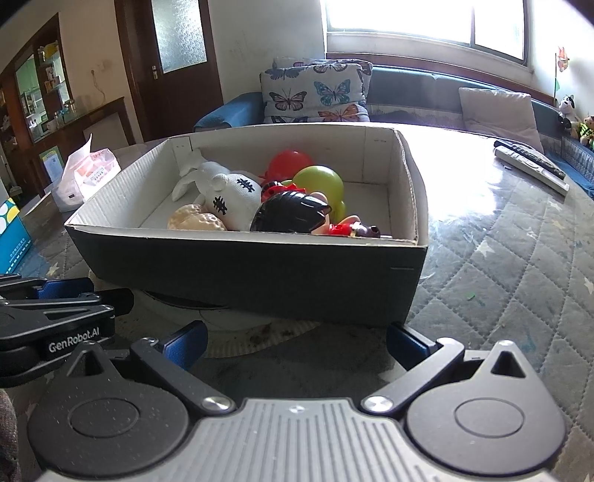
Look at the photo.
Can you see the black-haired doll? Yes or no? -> Yes
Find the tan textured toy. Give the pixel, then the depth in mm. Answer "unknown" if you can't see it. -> (194, 222), 204 mm
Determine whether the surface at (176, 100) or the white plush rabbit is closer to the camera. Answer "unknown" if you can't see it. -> The white plush rabbit
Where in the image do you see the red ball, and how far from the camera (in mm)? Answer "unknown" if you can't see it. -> (290, 162), 258 mm
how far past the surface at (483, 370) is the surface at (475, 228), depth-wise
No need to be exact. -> Approx. 178 mm
